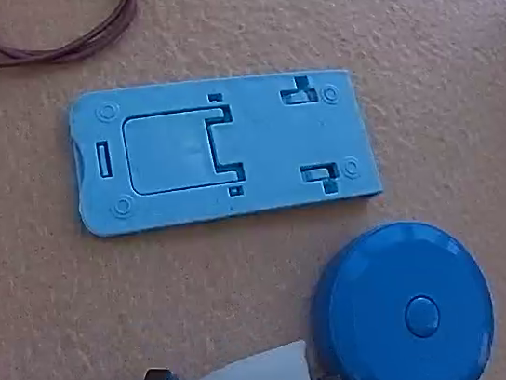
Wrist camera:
<question>In a selfie-style mirrored version of this photo, is the round blue tape measure on the left side?</question>
<answer>yes</answer>
<question>If a hand at the photo's centre reaches for the round blue tape measure, does it go left or right?</question>
<answer>right</answer>
